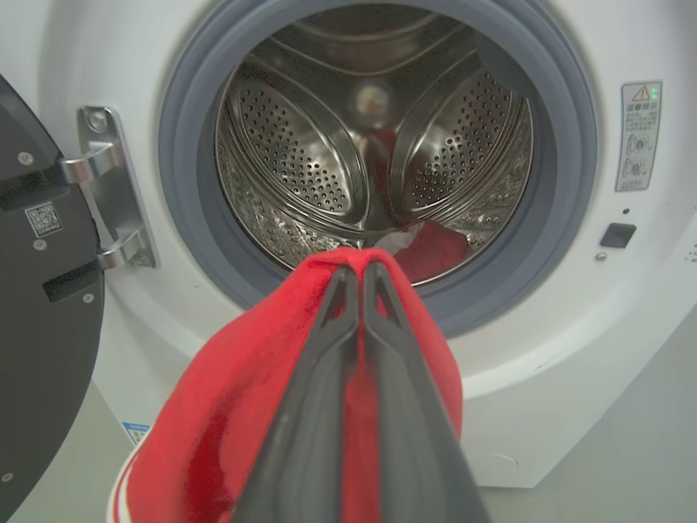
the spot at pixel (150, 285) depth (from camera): 36.3 centimeters
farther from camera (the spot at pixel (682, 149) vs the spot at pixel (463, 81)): the spot at pixel (463, 81)
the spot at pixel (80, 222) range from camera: 26.4 centimeters
